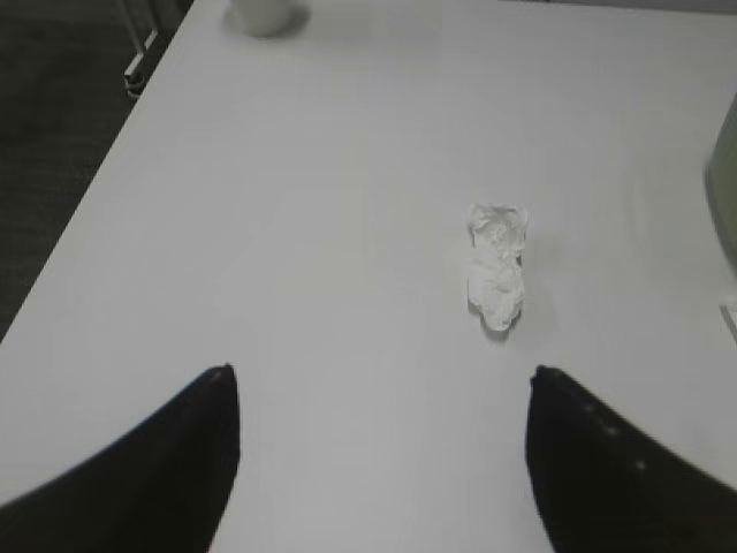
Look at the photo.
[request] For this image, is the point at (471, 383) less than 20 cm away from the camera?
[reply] no
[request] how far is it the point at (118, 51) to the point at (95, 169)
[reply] about 51.0 cm
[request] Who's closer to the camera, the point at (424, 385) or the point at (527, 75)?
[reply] the point at (424, 385)
